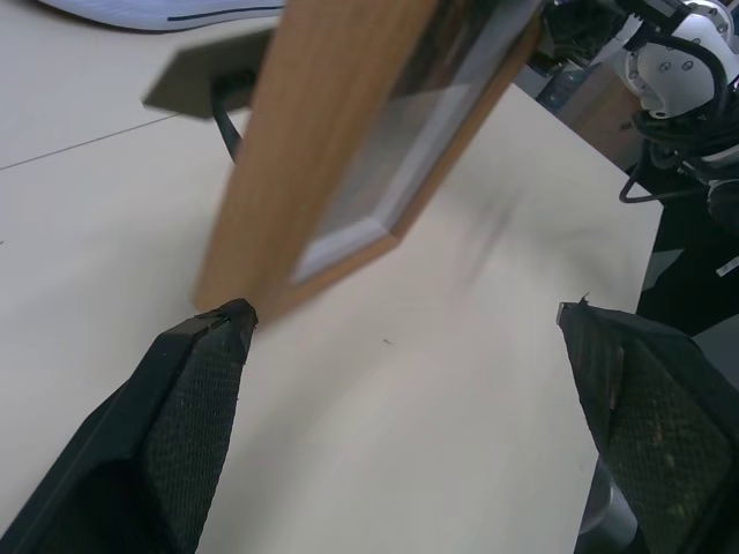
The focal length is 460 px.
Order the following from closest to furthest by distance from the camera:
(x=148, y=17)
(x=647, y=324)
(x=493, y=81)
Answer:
(x=647, y=324), (x=493, y=81), (x=148, y=17)

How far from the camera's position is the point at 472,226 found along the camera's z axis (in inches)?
15.84

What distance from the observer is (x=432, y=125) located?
23.2 centimetres

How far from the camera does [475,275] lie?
1.201 feet

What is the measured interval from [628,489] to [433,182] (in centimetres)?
24.4

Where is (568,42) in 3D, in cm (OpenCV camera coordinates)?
(11.0, -13.2, 24.9)

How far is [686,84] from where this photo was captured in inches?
11.27

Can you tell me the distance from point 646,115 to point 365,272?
0.232 meters

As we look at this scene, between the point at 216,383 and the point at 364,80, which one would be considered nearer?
the point at 216,383

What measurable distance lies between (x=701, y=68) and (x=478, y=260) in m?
0.191

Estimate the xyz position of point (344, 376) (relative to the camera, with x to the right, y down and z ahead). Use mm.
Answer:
(-14, 55, 256)

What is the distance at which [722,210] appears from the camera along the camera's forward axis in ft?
1.132

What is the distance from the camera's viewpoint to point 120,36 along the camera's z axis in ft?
1.156

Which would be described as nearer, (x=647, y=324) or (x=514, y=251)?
(x=647, y=324)

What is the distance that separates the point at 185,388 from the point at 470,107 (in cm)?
23.5

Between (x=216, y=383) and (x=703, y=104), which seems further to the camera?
(x=703, y=104)

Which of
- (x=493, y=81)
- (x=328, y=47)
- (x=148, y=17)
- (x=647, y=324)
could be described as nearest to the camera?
(x=647, y=324)

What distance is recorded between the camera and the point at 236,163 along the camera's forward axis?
0.150 meters

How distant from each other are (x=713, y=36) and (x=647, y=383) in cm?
30.2

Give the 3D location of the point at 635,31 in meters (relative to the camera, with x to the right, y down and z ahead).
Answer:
(0.153, -0.143, 0.258)

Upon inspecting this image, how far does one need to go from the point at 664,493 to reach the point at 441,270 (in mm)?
286

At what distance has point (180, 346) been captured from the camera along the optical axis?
0.240ft

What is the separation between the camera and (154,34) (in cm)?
37.0
